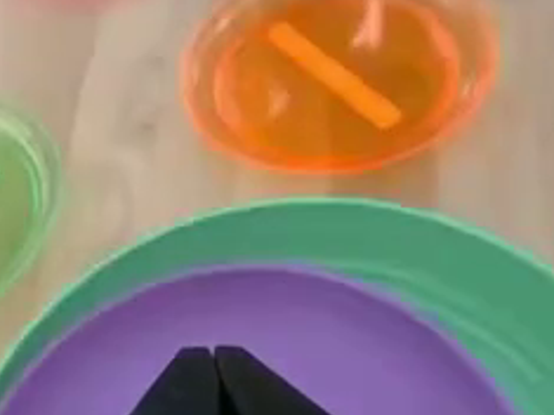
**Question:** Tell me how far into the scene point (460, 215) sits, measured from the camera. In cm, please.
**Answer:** about 36.3 cm

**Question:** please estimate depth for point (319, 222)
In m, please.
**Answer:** about 0.321 m

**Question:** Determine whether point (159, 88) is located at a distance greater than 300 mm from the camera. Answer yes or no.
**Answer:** yes

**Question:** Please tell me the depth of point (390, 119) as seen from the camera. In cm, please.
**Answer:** about 40.2 cm

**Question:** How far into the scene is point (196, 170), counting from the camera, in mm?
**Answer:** about 397 mm

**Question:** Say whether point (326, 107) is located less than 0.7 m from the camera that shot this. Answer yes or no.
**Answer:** yes

